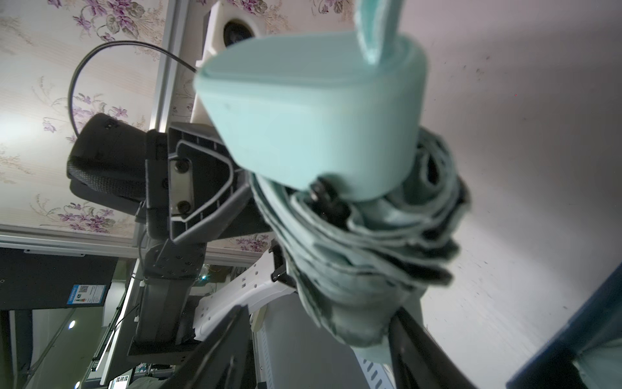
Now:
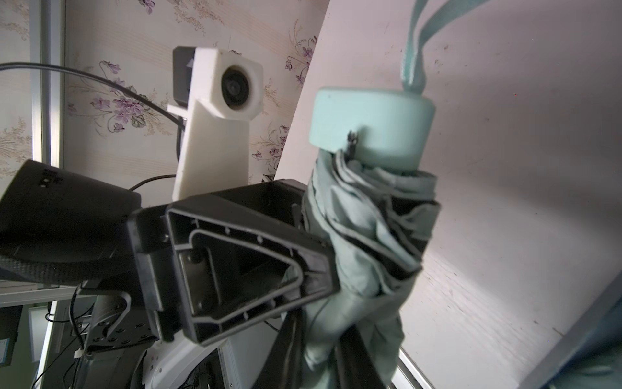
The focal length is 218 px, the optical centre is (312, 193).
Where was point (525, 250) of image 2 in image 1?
[558, 238]
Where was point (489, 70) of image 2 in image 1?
[530, 75]
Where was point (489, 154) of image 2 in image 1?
[526, 150]
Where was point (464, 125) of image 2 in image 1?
[502, 125]
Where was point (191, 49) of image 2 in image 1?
moved
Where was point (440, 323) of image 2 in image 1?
[468, 309]
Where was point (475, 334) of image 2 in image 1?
[503, 319]
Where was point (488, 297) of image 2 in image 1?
[517, 284]
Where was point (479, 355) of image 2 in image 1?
[506, 340]
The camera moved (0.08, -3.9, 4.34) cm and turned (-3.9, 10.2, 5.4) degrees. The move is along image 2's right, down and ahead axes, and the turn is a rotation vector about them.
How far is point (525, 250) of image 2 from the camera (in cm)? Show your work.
Match in image 1: (558, 238)
Lens distortion: small
Corrected for the turn = (558, 238) rotated by (3.9, -10.2, -5.4) degrees = (484, 199)
Disparity in y = 199 − 250 = -51 px
Pixels from centre = 199 − 193 = 6 px
Depth = (focal length × move down − pixels from centre × move ahead) ÷ disparity = (218 × (-3.9) − 6 × 4.34) ÷ (-51) = (-850.2 − 26.04) ÷ (-51) = -876.24 ÷ (-51) = 17.2 cm
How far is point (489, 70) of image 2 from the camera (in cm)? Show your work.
Match in image 1: (530, 75)
Lens distortion: small, but non-square pixels can throw off triangulation
Depth ≈ 21.1 cm
